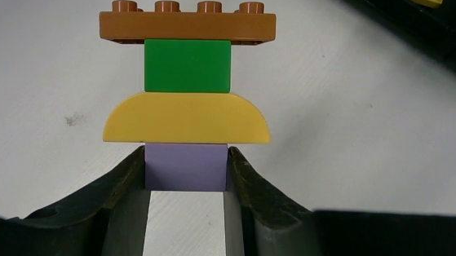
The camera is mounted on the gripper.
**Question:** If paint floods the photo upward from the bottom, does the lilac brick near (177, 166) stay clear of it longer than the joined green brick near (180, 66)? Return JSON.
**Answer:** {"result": "no"}

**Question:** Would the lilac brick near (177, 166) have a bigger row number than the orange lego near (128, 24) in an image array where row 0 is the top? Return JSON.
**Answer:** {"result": "yes"}

